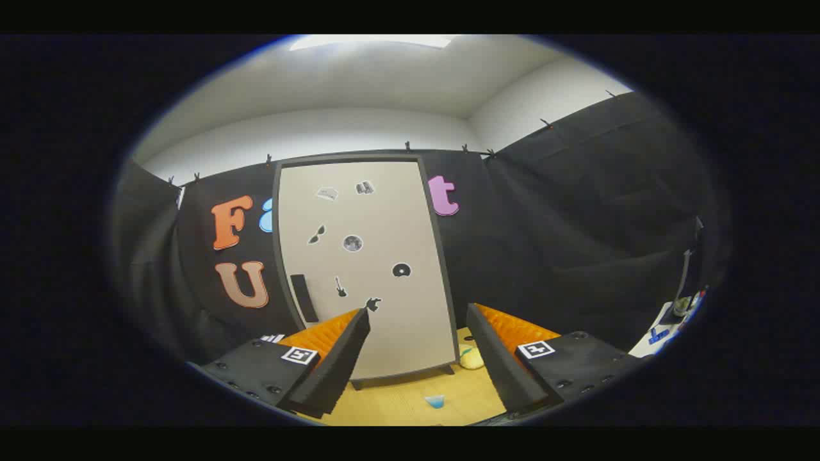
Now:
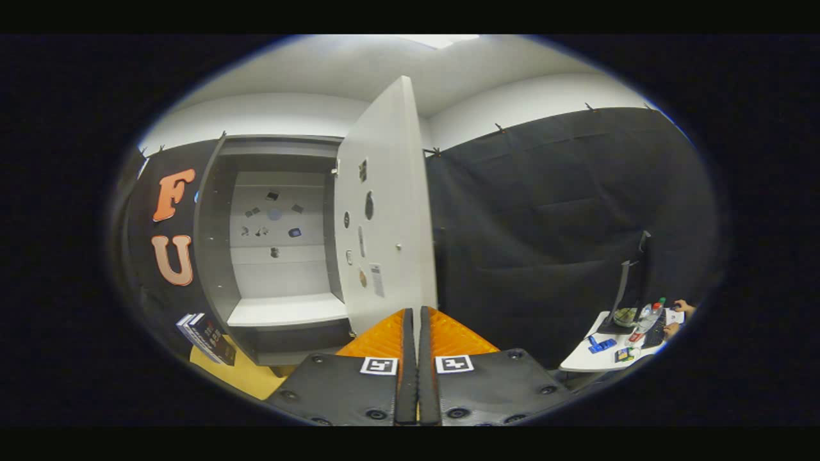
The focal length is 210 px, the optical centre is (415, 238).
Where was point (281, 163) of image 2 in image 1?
hidden
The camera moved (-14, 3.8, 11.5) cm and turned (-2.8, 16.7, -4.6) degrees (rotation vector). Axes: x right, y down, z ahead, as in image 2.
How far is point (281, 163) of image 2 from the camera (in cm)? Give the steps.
Same point in image 1: hidden, so can't triangulate
Depth ~ 59.4 cm
